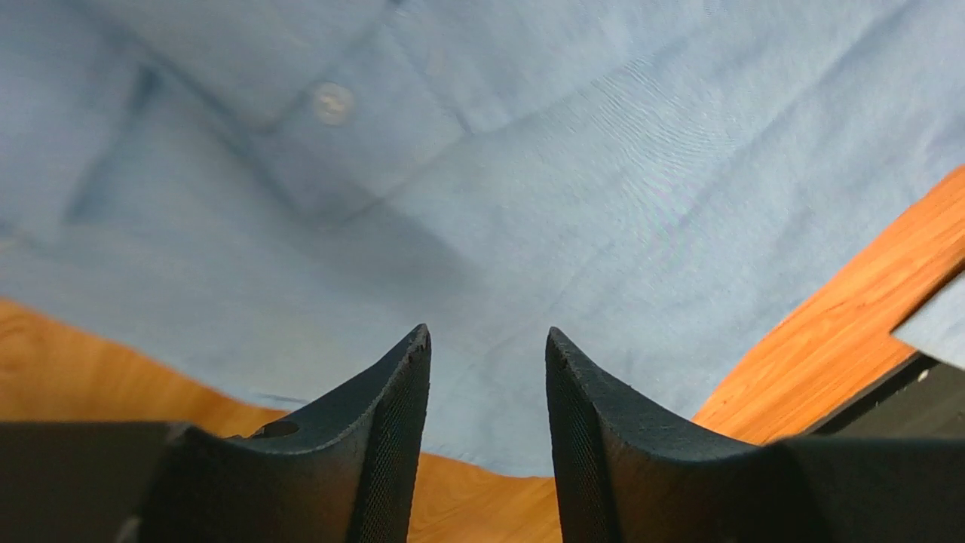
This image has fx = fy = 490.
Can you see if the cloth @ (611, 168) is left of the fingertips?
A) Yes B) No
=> B
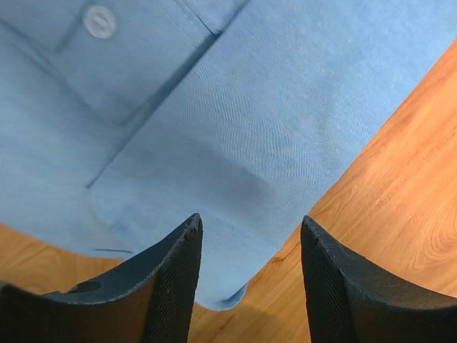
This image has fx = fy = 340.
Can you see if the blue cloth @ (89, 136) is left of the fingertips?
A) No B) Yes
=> B
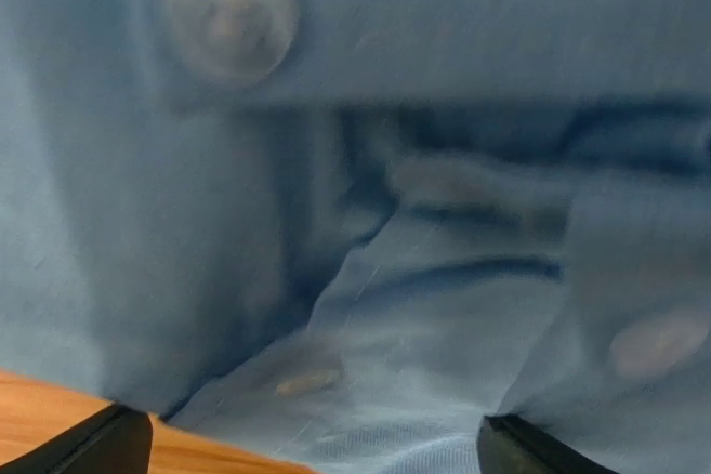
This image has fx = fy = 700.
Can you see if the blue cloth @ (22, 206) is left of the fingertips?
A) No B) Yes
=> B
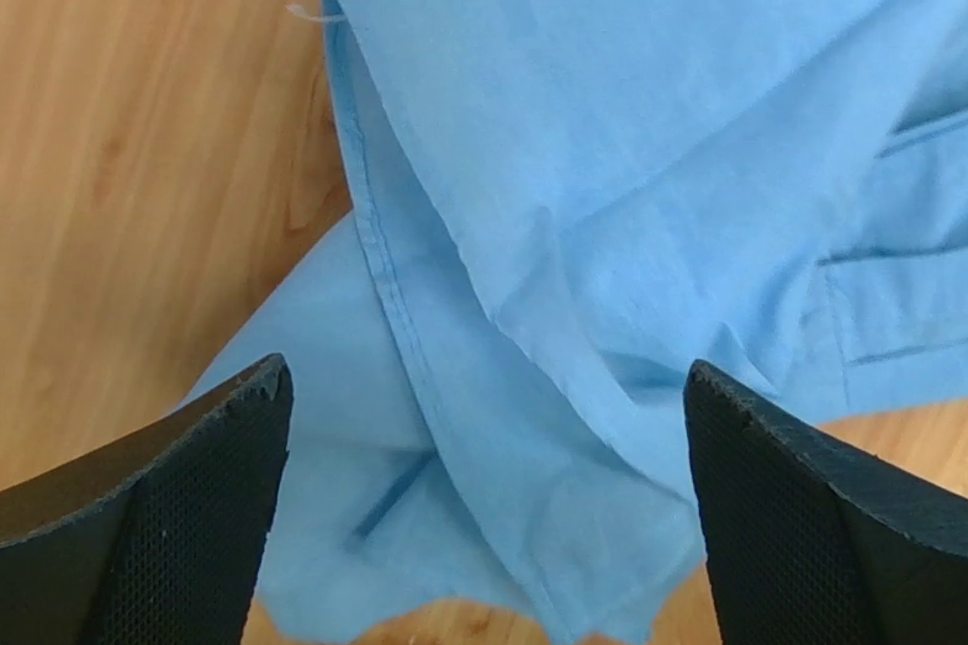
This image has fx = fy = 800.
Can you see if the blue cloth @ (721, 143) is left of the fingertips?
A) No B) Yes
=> A
